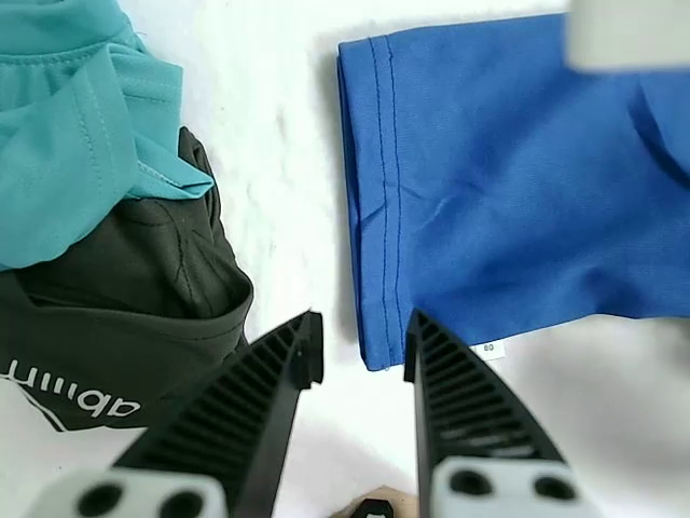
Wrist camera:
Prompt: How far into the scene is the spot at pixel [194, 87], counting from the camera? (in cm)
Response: 22.7

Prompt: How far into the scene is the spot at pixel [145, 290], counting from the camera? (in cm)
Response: 21.7

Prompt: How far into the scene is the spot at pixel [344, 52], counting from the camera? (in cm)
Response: 21.2

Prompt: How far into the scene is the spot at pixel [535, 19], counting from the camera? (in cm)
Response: 21.3

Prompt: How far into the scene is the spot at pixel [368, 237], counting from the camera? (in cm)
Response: 23.2

